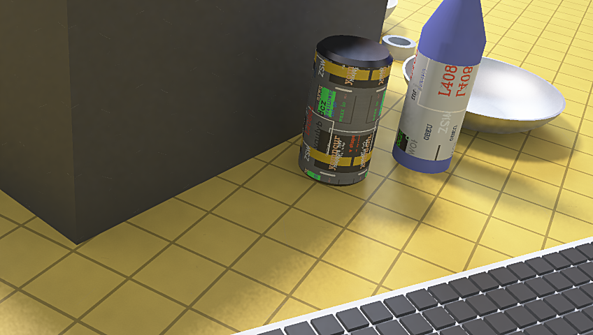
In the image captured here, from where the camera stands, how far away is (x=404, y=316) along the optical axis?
0.44 metres

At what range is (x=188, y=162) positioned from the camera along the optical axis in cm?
54.2

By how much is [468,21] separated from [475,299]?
0.24m

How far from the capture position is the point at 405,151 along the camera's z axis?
25.10 inches

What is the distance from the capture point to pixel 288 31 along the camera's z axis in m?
0.58

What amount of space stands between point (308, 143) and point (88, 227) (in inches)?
8.04

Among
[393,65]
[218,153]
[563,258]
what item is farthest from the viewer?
[393,65]

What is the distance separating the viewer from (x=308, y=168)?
1.948ft

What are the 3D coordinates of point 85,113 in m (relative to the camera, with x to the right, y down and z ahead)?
(-0.138, -0.036, 0.432)

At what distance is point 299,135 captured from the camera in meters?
0.67

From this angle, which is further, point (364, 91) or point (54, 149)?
point (364, 91)

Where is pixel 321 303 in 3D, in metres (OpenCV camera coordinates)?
(0.017, 0.095, 0.460)

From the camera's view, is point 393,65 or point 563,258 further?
point 393,65

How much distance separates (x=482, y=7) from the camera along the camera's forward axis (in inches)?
46.87

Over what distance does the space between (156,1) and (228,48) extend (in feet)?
0.30

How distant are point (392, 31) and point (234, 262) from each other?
617 mm

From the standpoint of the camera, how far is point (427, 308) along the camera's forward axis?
0.45 meters

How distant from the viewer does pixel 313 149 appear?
22.89 inches

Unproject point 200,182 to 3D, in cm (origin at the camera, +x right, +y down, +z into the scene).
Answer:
(-8.3, 1.3, 56.7)

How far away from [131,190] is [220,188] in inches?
3.55

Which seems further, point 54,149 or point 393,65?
point 393,65

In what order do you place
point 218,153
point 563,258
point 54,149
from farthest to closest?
1. point 218,153
2. point 563,258
3. point 54,149

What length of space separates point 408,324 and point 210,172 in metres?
0.23
